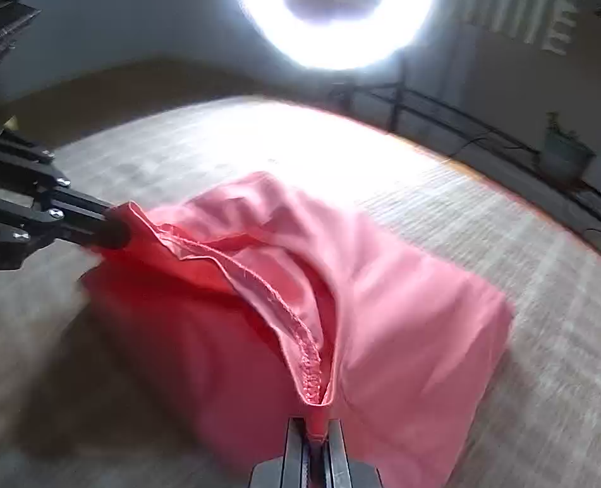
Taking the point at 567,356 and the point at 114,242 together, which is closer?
the point at 114,242

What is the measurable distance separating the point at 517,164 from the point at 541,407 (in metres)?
0.91

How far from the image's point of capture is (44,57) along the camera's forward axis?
1.77 m

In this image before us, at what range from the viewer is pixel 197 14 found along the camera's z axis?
210.1 cm

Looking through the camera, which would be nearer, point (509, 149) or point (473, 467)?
point (473, 467)

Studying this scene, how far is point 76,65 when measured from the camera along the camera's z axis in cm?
194.4

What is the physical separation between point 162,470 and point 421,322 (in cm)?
15.8

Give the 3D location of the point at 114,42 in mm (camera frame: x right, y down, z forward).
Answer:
(-1138, -1329, 2022)

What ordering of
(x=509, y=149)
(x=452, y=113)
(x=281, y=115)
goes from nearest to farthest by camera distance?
(x=281, y=115) < (x=509, y=149) < (x=452, y=113)

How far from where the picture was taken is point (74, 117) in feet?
4.72

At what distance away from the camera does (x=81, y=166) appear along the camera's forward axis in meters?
0.41

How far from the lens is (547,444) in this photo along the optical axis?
0.572 ft

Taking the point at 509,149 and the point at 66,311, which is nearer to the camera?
the point at 66,311

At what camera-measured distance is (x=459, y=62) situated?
4.280 ft

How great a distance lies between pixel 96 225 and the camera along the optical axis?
0.620 ft

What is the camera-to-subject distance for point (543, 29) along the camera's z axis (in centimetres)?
74.8

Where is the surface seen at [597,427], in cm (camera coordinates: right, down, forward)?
(20.5, 11.2, 18.6)

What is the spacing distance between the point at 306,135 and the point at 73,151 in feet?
1.03

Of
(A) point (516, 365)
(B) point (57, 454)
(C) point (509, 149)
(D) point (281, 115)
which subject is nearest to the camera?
(B) point (57, 454)

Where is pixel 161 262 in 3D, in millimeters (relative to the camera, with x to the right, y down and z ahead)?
(-78, 9, 211)

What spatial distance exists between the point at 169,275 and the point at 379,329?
12.0cm

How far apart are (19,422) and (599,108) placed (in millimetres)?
1581

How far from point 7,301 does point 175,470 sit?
18.9cm
